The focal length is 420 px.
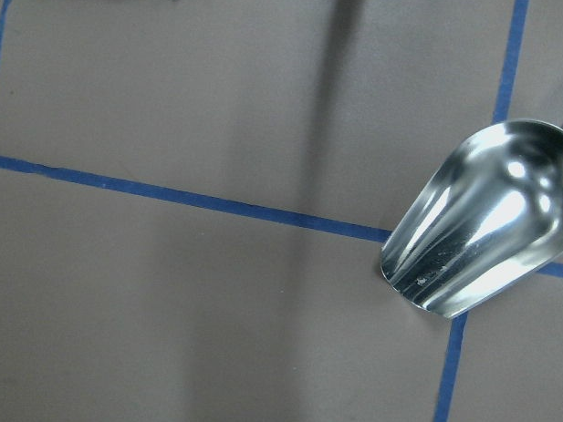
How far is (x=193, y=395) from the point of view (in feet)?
1.069

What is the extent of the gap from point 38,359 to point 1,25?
0.899 ft

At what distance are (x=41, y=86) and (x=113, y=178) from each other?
0.097 meters

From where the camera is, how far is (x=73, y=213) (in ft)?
1.109

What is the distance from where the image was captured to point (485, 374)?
308 mm

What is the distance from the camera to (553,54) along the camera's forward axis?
1.016 ft

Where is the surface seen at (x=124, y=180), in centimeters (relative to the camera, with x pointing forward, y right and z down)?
(33.5, -12.4, -2.5)

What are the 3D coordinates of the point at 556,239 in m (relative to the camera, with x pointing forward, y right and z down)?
(0.275, 0.180, 0.019)

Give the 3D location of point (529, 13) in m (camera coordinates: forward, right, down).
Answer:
(0.312, 0.185, -0.148)

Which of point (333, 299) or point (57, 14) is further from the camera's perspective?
point (57, 14)

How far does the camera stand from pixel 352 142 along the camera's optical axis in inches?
12.62

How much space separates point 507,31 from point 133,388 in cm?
39.5

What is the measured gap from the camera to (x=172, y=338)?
32.9 cm

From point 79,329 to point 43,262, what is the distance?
0.202 feet

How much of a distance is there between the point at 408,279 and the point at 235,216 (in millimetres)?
137

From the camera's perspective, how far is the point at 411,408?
1.022ft

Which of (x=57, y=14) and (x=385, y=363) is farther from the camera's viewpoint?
(x=57, y=14)

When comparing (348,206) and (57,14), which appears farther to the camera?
(57,14)

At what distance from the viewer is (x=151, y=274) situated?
331 millimetres

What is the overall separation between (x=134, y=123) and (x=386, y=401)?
288 millimetres

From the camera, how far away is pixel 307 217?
32.2 cm
